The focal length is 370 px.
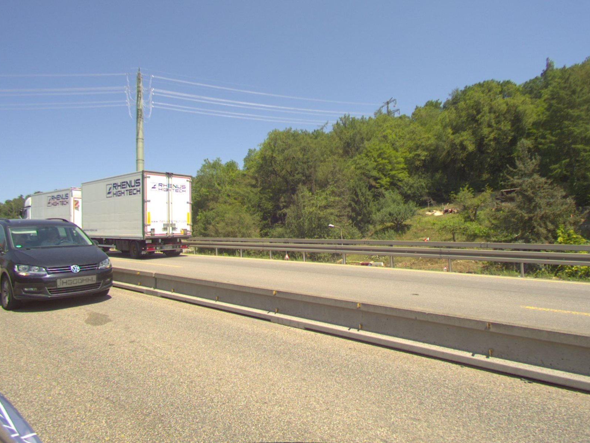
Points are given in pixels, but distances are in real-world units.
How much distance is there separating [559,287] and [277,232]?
53.8 meters

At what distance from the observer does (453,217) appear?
5855cm

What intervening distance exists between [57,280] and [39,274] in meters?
0.39

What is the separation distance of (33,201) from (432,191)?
61463 mm

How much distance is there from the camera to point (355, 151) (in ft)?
252

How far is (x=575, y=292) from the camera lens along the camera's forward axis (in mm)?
7584

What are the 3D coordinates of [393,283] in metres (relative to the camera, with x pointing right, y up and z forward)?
(2.45, -1.50, 9.18)

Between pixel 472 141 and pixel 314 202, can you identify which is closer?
pixel 314 202

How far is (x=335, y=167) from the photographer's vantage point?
60750 mm

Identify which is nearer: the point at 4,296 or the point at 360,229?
the point at 4,296

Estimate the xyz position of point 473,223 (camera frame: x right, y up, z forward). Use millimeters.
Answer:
(23551, -314, 48751)

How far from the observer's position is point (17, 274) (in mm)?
7149

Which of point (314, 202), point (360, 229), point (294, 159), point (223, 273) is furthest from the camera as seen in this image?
point (294, 159)

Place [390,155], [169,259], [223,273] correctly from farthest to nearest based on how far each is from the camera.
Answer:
[390,155] > [169,259] > [223,273]

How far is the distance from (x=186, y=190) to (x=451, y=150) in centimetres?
6282

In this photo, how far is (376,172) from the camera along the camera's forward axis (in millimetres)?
70462

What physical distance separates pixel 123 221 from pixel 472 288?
15.8 meters

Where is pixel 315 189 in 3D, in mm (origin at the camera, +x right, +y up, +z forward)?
(3727, 5493, 65928)

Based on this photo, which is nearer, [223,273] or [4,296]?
[4,296]

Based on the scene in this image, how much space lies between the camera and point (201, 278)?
1063 cm

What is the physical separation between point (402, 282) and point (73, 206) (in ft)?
67.5

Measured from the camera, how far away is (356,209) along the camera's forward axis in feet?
200

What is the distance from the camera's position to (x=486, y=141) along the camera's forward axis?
61.3 m
